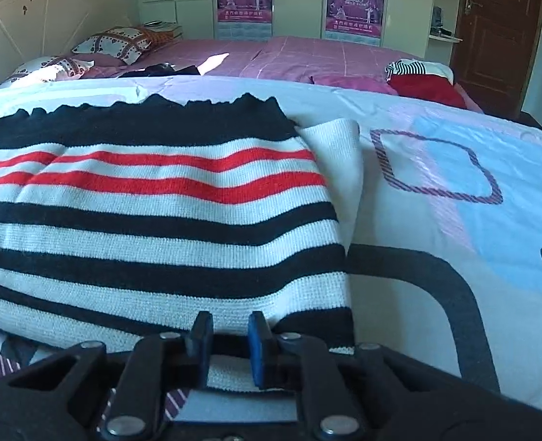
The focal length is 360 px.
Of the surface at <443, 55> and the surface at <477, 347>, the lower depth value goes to the surface at <477, 347>.
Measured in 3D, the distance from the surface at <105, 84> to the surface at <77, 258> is 34 cm.
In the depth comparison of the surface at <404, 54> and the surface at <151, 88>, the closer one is the surface at <151, 88>.
